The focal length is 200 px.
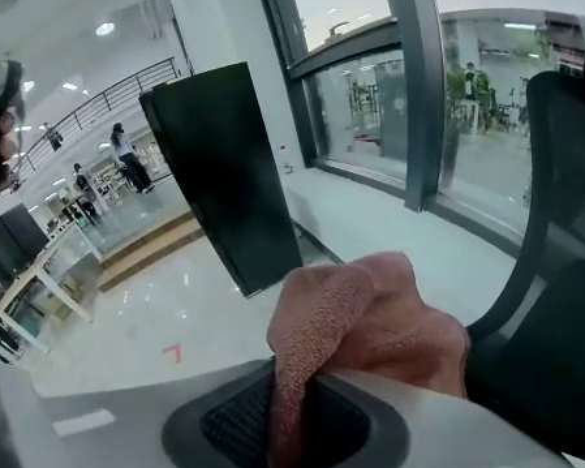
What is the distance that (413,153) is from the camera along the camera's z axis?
2.086 ft

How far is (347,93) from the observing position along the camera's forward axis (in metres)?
0.97

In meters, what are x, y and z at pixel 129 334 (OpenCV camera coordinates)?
(-1.198, 0.686, 1.076)

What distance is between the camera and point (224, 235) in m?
0.85

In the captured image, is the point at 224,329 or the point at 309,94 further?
the point at 309,94

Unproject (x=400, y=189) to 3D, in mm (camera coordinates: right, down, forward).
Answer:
(470, -204, 799)

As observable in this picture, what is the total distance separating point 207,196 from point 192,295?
2.747 feet

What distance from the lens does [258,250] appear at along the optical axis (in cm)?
97.0

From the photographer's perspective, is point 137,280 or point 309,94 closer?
point 309,94

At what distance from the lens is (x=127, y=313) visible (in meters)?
1.26

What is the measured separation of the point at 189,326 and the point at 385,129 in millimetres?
1500

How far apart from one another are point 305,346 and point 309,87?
1490 mm

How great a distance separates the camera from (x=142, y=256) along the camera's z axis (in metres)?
1.77

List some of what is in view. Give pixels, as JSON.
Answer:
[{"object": "cloth", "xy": [366, 318]}]

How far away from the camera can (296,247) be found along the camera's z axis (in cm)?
107.0

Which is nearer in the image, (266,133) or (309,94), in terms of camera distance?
(266,133)

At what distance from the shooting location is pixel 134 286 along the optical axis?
59.74 inches

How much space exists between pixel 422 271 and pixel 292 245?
2.199ft
